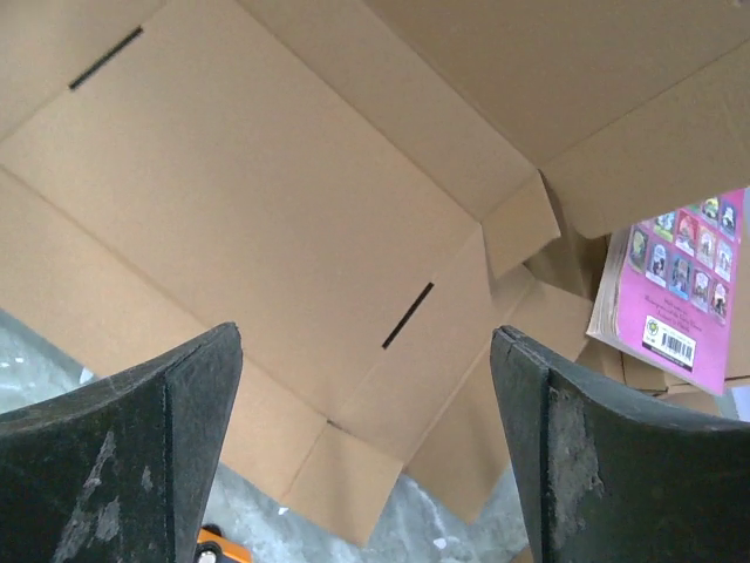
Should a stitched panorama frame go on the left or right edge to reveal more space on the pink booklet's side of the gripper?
Right.
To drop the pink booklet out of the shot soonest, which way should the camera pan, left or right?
Left.
